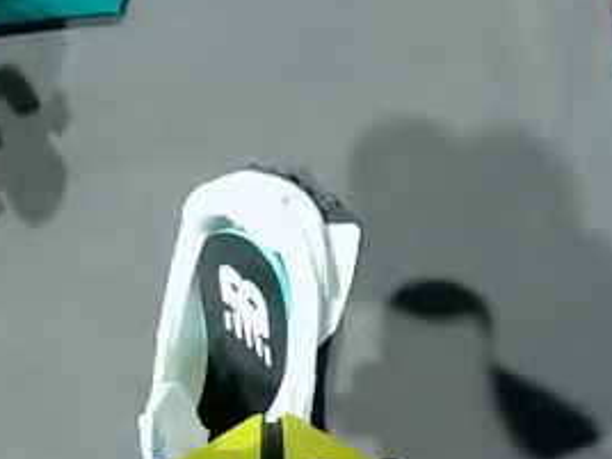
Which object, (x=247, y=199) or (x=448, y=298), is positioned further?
(x=448, y=298)

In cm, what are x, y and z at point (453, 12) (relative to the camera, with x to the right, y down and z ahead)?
(10.6, -15.4, 31.0)

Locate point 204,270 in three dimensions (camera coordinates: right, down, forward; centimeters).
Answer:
(-5.5, 2.2, 25.7)

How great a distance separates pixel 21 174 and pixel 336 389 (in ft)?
1.07

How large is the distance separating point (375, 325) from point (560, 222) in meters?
0.14

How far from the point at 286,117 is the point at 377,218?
0.09 meters

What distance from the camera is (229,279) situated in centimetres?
25.0

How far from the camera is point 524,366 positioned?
0.921 feet

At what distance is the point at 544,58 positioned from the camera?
11.54 inches

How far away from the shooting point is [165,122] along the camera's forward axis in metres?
0.35

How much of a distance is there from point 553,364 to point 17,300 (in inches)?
16.85

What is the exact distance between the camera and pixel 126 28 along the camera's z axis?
1.214ft

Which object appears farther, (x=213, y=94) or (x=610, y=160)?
(x=213, y=94)

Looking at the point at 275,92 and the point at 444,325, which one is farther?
the point at 275,92

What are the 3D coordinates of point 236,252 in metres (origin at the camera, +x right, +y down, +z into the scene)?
(-0.034, 0.011, 0.238)

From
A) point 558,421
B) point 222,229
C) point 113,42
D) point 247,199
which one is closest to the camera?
point 247,199

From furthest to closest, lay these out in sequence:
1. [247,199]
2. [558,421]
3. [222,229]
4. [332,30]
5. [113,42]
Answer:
[113,42], [332,30], [558,421], [222,229], [247,199]

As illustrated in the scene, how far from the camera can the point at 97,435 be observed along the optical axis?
1.123ft

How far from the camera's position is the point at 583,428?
0.873 ft

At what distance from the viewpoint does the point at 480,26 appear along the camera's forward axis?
1.001ft

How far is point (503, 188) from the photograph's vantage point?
294 millimetres

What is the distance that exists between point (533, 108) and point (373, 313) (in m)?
0.17

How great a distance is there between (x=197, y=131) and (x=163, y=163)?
0.04 m
